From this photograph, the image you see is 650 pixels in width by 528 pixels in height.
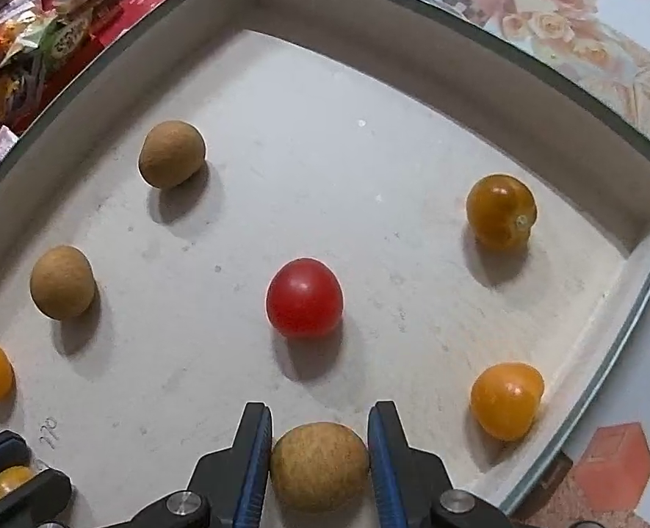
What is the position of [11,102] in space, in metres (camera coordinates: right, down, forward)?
(-0.364, -0.199, 0.413)

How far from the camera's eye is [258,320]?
0.143 metres

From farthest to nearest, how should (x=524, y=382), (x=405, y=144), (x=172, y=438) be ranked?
(x=405, y=144)
(x=172, y=438)
(x=524, y=382)

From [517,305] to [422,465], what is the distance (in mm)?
69

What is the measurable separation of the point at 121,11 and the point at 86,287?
580mm

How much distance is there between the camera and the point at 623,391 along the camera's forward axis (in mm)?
123

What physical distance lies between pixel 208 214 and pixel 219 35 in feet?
0.334

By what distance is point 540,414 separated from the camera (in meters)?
0.116

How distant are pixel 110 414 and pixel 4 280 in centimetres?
8.8

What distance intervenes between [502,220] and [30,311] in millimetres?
180

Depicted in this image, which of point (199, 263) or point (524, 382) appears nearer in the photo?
point (524, 382)

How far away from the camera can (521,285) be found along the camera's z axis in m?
0.137

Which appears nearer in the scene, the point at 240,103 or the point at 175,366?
the point at 175,366

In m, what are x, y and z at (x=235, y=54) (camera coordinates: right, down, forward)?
(-0.040, -0.097, 0.190)

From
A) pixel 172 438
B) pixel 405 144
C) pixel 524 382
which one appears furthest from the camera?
pixel 405 144

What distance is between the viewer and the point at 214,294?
148 mm

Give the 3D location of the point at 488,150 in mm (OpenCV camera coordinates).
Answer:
(60, -42, 155)

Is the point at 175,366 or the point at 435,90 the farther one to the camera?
the point at 435,90

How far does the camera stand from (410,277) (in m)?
0.142

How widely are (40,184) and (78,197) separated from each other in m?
0.022

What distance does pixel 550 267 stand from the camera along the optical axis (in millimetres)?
138

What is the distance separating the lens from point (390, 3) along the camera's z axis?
0.153m

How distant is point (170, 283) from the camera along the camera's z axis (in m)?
0.152
